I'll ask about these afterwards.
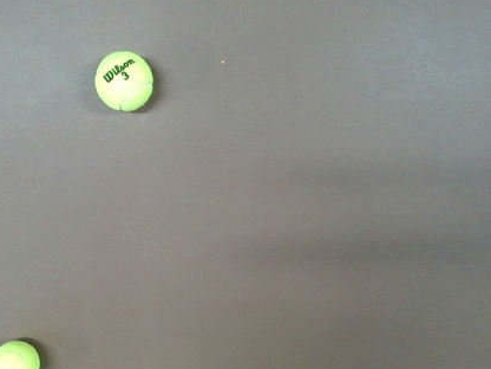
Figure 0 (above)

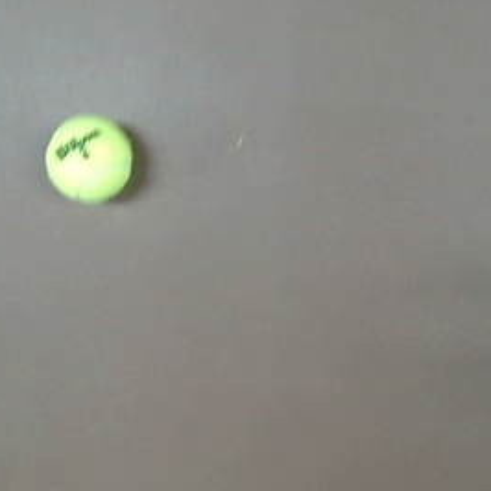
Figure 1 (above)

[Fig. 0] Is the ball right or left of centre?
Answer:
Left.
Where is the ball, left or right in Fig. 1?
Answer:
Left.
